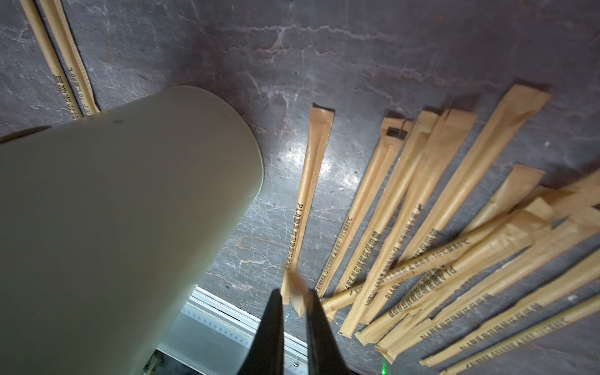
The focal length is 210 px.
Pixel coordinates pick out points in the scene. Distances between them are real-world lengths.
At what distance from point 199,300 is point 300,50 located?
0.39 m

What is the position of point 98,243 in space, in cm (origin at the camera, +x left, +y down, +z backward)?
(6.7, 1.9, -7.1)

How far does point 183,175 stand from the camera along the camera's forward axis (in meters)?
0.10

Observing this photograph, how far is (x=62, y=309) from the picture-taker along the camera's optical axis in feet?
0.20

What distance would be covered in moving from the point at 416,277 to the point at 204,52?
22.8 centimetres

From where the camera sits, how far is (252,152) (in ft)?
0.50

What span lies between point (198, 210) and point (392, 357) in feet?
0.94

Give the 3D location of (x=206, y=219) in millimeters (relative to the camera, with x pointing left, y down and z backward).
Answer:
(47, 18, -110)

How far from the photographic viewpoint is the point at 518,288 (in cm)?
15.8

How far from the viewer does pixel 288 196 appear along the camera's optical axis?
0.581 ft

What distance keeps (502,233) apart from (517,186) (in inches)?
1.04

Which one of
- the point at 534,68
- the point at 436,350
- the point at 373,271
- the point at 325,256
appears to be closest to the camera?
the point at 534,68

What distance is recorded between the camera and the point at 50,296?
0.06m

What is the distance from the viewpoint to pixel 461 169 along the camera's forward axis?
0.404 ft

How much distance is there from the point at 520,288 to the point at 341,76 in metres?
0.20

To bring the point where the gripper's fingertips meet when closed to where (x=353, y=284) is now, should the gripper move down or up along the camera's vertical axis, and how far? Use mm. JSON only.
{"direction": "down", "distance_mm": 43}

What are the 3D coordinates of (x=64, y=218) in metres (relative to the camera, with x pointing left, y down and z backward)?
(0.075, 0.011, -0.068)

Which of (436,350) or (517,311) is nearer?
(517,311)

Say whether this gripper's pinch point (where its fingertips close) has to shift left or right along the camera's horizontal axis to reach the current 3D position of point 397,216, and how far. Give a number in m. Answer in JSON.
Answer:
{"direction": "right", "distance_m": 0.073}

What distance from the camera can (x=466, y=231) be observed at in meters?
0.14

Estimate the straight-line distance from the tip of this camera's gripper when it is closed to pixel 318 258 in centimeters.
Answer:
11.6

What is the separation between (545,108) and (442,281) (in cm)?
11.5

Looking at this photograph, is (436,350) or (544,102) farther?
(436,350)

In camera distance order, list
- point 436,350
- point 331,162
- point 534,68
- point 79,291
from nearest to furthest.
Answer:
point 79,291
point 534,68
point 331,162
point 436,350

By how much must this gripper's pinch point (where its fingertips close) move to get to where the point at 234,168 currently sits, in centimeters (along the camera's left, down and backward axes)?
(4.0, -6.0, -3.9)

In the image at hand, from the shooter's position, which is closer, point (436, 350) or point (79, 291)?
point (79, 291)

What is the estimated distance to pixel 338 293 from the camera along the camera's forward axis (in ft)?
0.73
